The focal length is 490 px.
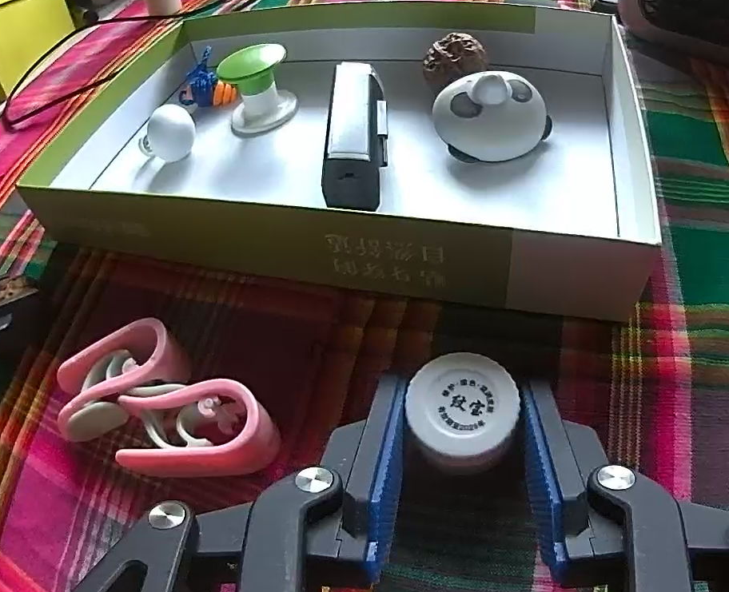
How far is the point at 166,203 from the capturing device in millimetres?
144

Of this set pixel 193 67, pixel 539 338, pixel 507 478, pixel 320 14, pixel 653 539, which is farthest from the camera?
pixel 193 67

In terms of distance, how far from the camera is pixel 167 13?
0.365m

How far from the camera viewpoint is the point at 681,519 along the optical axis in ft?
0.201

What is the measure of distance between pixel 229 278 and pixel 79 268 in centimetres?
8.0

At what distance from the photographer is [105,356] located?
0.141 m

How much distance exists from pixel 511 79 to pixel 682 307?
0.108 m

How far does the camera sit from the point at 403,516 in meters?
0.113

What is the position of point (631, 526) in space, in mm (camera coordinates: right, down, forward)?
(40, 37, 63)

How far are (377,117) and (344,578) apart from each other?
0.491ft

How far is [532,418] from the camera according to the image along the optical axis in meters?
0.097

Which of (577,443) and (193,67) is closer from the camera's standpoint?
(577,443)

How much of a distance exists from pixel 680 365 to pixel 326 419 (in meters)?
0.101

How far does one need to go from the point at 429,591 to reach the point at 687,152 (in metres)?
0.190

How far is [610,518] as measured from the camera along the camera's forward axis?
69 mm

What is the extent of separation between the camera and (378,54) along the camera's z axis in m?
0.233

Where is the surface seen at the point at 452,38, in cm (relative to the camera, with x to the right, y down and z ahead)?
(3.4, -11.0, 18.8)

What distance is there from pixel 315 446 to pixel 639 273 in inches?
3.78

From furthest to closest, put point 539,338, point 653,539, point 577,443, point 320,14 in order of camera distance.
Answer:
point 320,14 > point 539,338 > point 577,443 > point 653,539

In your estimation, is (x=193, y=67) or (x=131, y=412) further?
(x=193, y=67)

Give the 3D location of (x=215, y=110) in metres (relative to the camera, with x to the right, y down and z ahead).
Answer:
(-0.081, -0.093, 0.235)

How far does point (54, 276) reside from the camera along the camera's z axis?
7.43 inches
